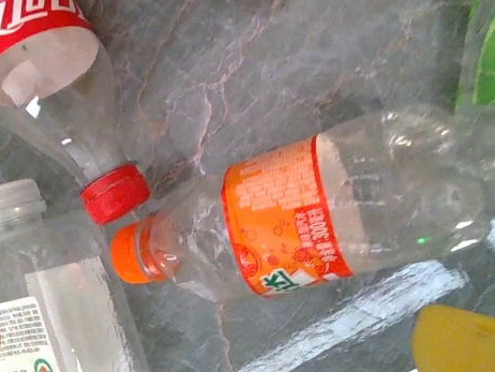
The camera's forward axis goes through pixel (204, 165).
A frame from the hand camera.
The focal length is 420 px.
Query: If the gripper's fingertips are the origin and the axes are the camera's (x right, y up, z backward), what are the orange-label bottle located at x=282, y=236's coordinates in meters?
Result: [0.028, 0.010, -0.058]
